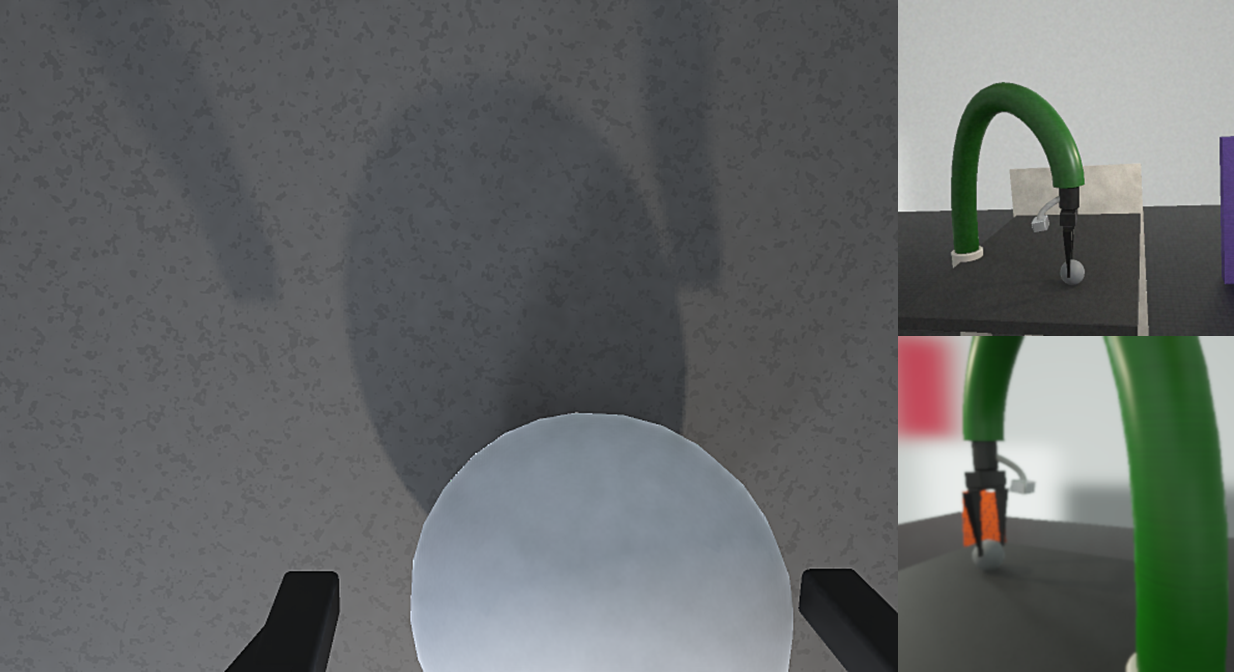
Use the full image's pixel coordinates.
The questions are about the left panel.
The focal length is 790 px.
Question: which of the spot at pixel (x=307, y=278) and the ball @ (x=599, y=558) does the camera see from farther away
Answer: The spot at pixel (x=307, y=278).

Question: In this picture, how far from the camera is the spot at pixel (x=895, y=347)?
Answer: 5.8 inches.

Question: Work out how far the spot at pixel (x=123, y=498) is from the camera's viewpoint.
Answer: 5.8 inches.

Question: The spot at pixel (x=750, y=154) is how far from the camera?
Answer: 5.5 inches.

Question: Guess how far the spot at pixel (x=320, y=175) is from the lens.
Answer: 5.5 inches.

